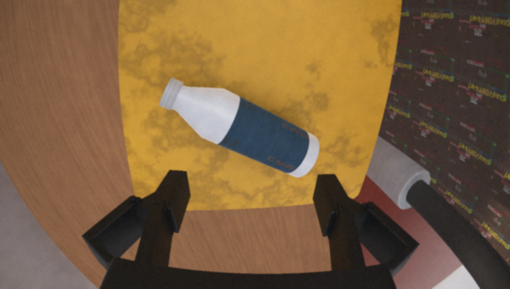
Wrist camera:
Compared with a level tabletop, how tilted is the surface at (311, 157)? 19°
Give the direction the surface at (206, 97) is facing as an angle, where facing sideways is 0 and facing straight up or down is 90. 40°
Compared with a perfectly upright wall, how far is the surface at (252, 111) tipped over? 34°
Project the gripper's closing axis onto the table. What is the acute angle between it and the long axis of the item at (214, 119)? 28°
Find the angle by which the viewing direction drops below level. 63°
